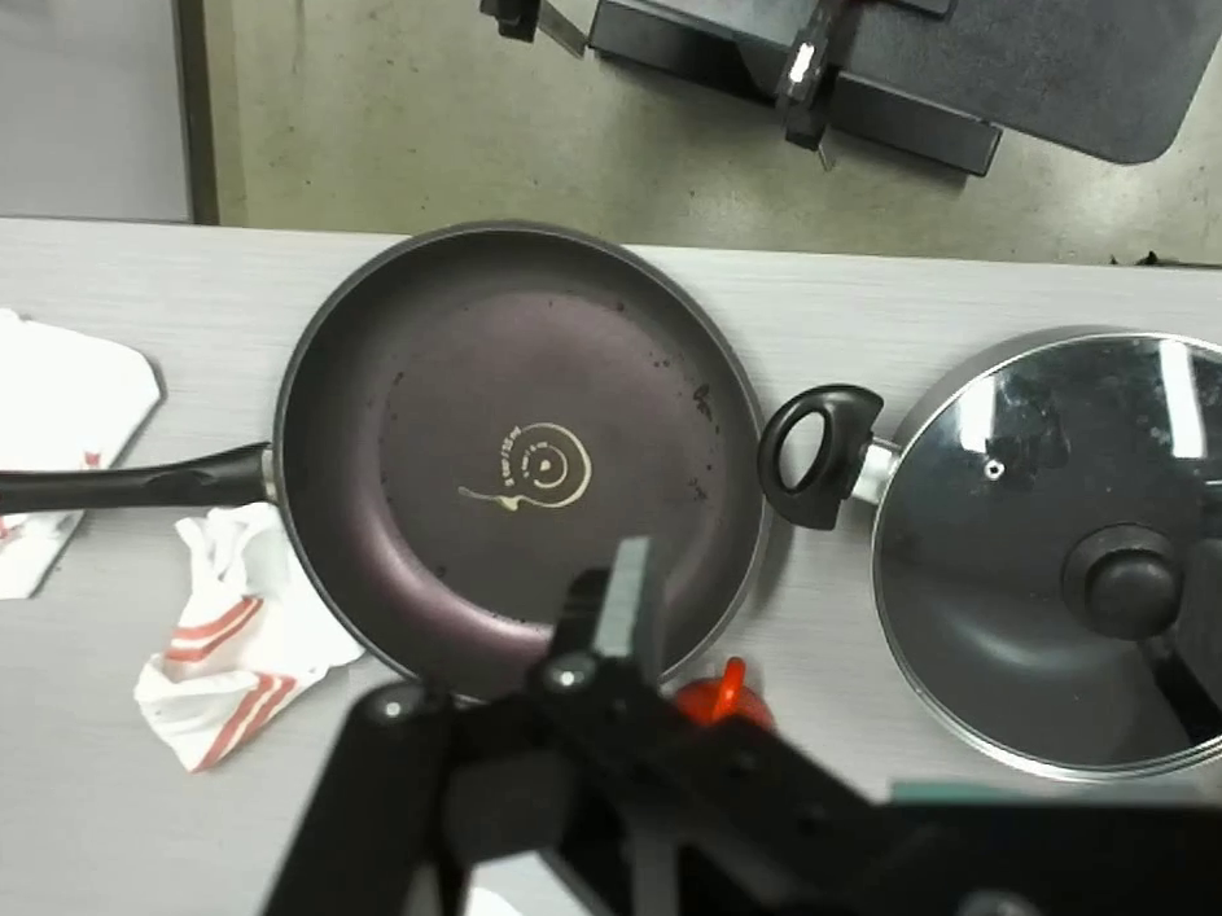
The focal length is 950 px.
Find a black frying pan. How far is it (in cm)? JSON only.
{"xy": [517, 419], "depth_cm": 62.5}
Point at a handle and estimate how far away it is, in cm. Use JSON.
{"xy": [806, 503], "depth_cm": 53.7}
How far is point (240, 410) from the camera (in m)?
0.651
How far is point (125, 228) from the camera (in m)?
0.637
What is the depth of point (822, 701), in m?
0.651
